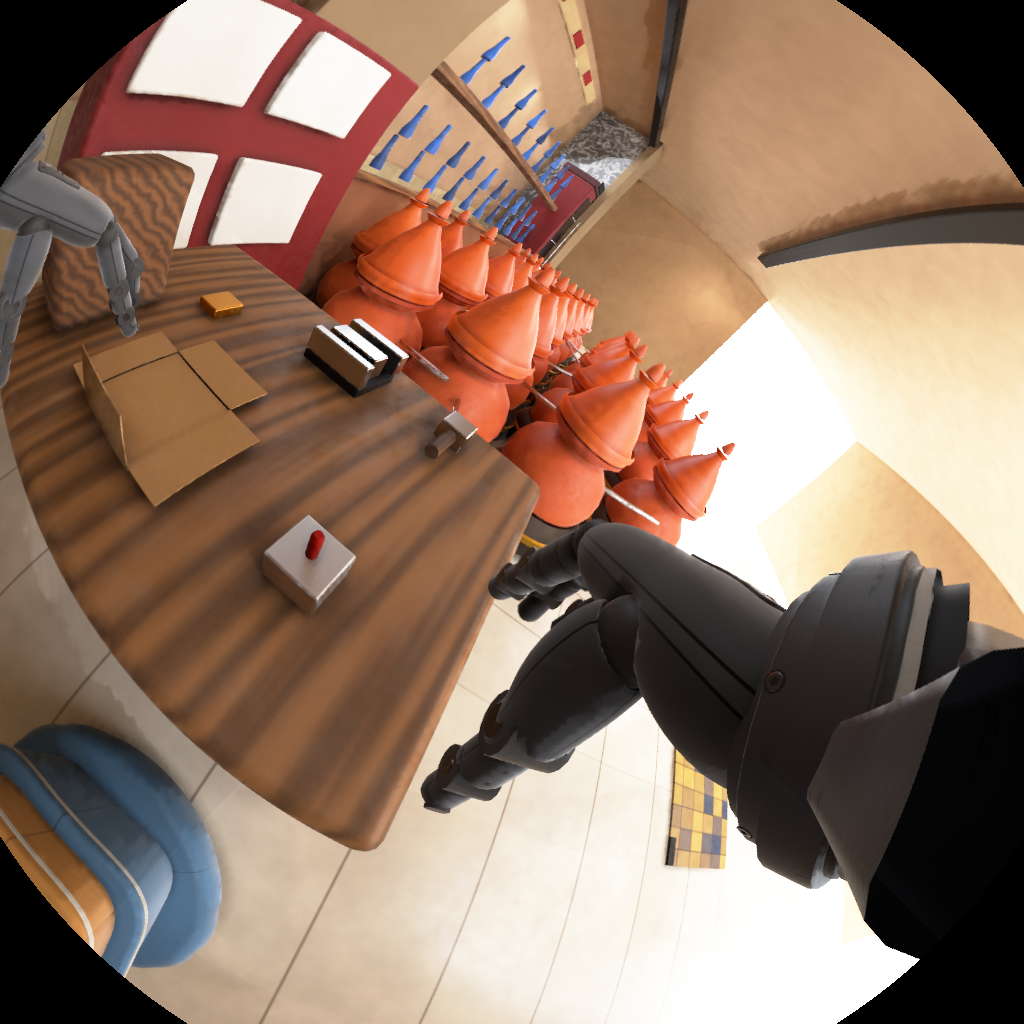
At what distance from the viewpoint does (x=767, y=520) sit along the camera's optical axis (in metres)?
8.41

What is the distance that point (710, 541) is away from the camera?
4.28m

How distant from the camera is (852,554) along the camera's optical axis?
17.262 feet

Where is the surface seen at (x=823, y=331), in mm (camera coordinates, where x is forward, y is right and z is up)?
(4448, 5806, 3364)

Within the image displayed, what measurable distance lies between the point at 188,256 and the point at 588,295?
375.7 centimetres

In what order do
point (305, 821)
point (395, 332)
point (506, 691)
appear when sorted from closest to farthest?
1. point (506, 691)
2. point (305, 821)
3. point (395, 332)

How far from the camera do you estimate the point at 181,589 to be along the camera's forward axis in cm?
20.1

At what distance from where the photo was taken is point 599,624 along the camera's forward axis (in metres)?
0.09

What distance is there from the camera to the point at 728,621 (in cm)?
5.8

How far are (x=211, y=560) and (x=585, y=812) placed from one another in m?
1.45

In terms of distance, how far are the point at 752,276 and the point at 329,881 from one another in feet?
31.20

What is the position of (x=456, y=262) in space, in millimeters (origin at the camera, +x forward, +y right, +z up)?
(1754, -321, 1441)

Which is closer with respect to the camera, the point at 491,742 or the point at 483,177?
the point at 491,742

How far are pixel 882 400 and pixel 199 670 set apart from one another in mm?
8084

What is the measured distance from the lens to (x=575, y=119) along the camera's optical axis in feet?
10.24

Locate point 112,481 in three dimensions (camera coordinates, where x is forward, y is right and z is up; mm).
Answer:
(187, -363, 28)

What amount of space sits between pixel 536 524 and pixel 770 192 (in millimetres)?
5268

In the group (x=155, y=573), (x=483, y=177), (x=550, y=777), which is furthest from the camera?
(x=483, y=177)

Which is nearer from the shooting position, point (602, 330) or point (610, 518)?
point (610, 518)

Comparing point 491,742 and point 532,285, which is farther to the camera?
point 532,285

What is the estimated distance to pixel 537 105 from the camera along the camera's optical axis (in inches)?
95.76

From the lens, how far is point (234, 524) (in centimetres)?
26.5

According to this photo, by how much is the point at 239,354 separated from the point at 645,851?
2025mm
